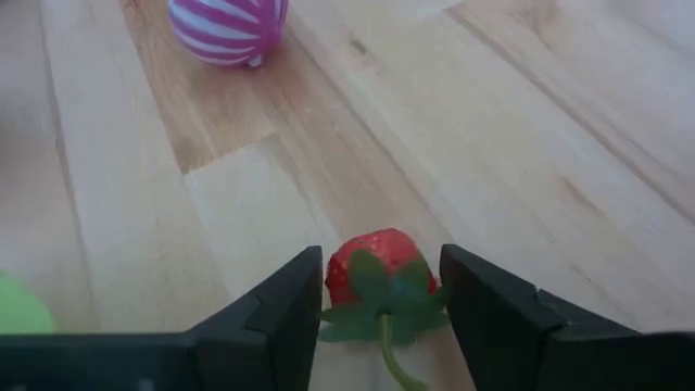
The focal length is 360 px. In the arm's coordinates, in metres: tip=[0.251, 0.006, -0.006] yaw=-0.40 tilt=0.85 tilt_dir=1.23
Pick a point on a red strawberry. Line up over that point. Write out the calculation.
Red strawberry: at (387, 242)
Where the gripper would land: (382, 258)
Offset right in the picture ≈ 0.002 m
Offset up in the picture ≈ 0.002 m
Picture right, in the arm's axes = (cos(yaw), sin(yaw)) = (cos(-0.40), sin(-0.40)) = (0.921, -0.389)
Picture up, in the arm's axes = (-sin(yaw), cos(yaw)) = (0.389, 0.921)
Move = offset right × picture right + offset up × picture up = 0.002 × (0.921, -0.389) + 0.002 × (0.389, 0.921) = (0.003, 0.001) m
Target = tip + move = (0.251, 0.006) + (0.003, 0.001) = (0.254, 0.007) m
Length of the move = √(0.003² + 0.001²) = 0.003 m
Lined up already (within 0.02 m)? 0.003 < 0.02, so yes
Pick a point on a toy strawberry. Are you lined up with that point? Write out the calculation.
Toy strawberry: at (387, 298)
Where the gripper would land: (382, 258)
Offset right in the picture ≈ 0.001 m
Offset up in the picture ≈ -0.014 m
Picture right, in the arm's axes = (cos(yaw), sin(yaw)) = (cos(-0.40), sin(-0.40)) = (0.921, -0.389)
Picture up, in the arm's axes = (-sin(yaw), cos(yaw)) = (0.389, 0.921)
Move = offset right × picture right + offset up × picture up = 0.001 × (0.921, -0.389) + (-0.014) × (0.389, 0.921) = (-0.005, -0.013) m
Target = tip + move = (0.251, 0.006) + (-0.005, -0.013) = (0.246, -0.007) m
Length of the move = √((-0.005)² + (-0.013)²) = 0.014 m
Lined up (within 0.02 m)? 0.014 < 0.02, so yes
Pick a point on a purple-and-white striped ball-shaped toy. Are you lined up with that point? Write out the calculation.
Purple-and-white striped ball-shaped toy: at (228, 30)
Where the gripper would land: (382, 258)
Offset right in the picture ≈ -0.060 m
Offset up in the picture ≈ 0.096 m
Picture right, in the arm's axes = (cos(yaw), sin(yaw)) = (cos(-0.40), sin(-0.40)) = (0.921, -0.389)
Picture up, in the arm's axes = (-sin(yaw), cos(yaw)) = (0.389, 0.921)
Move = offset right × picture right + offset up × picture up = -0.060 × (0.921, -0.389) + 0.096 × (0.389, 0.921) = (-0.018, 0.112) m
Target = tip + move = (0.251, 0.006) + (-0.018, 0.112) = (0.233, 0.118) m
Length of the move = √((-0.018)² + 0.112²) = 0.113 m
Lined up (within 0.02 m)? 0.113 ≥ 0.02, so no
